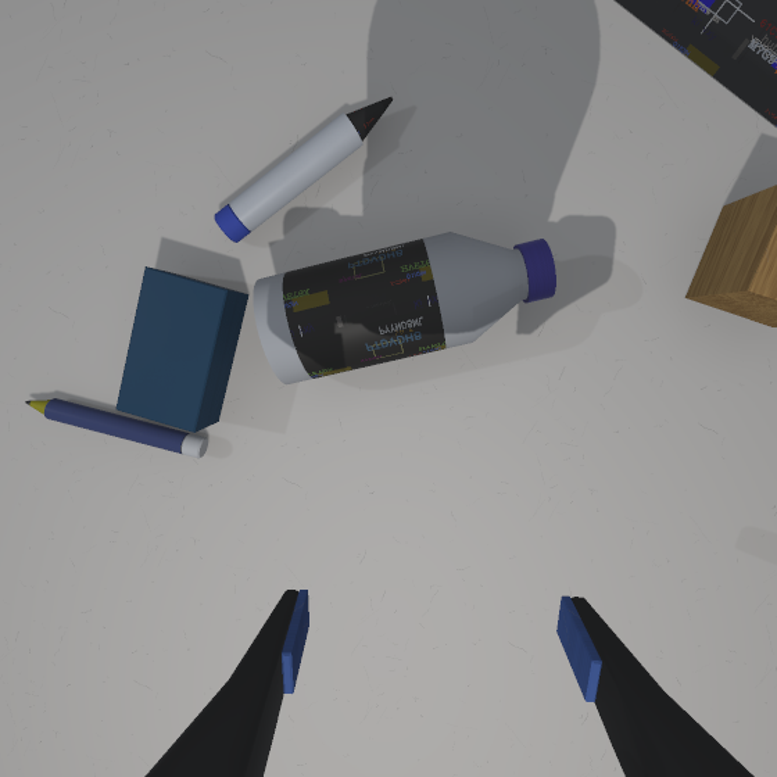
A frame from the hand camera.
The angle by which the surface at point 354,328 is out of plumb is 73 degrees.
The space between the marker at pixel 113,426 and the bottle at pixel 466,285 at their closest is 7.0 centimeters.
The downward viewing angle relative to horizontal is 82 degrees.
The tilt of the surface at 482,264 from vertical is 56 degrees.
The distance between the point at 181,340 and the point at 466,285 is 15.2 centimeters.
